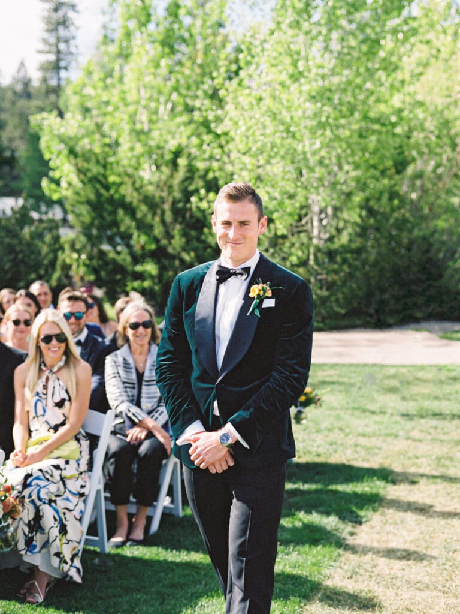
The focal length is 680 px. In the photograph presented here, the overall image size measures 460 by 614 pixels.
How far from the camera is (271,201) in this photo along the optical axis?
1684cm

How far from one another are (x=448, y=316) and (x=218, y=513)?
737 inches

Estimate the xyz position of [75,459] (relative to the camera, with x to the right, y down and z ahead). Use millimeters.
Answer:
(-1071, 1051, 4730)

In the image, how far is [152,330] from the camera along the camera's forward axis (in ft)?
19.6

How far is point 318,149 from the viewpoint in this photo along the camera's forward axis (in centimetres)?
1703

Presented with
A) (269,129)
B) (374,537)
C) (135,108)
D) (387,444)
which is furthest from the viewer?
(135,108)

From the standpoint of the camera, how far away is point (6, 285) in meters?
21.1

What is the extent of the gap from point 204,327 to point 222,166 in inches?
694

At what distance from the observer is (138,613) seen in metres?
4.04

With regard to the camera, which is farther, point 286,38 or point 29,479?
point 286,38

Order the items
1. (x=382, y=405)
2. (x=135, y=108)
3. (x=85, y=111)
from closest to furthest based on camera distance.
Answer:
(x=382, y=405)
(x=135, y=108)
(x=85, y=111)

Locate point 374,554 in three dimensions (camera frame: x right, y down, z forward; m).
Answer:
(1.03, 1.77, 4.88)

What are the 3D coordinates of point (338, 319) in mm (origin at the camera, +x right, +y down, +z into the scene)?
(3188, 360, 20047)

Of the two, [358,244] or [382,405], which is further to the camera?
[358,244]

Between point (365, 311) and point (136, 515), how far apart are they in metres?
15.4

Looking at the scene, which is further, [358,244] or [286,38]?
[358,244]

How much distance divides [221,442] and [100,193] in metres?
20.9

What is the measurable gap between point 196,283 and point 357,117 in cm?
1566

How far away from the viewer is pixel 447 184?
21.8 metres

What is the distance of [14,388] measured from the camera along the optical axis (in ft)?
16.5

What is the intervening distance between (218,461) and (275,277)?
31.4 inches

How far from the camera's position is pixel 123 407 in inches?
219

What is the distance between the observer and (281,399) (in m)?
2.77
